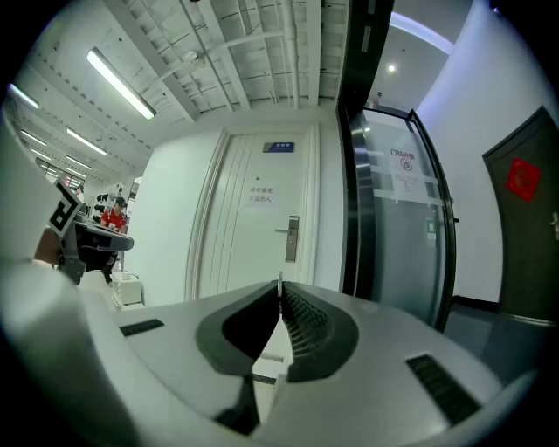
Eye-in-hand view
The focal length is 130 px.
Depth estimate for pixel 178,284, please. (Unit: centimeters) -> 94 centimeters
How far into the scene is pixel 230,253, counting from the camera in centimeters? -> 100 centimeters
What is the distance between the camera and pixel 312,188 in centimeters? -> 101 centimeters
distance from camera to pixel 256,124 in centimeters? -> 130 centimeters
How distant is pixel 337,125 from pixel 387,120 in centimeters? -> 54 centimeters
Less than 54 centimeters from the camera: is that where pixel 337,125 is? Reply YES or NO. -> NO
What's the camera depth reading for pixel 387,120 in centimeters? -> 94 centimeters
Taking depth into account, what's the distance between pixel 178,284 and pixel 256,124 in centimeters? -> 182 centimeters
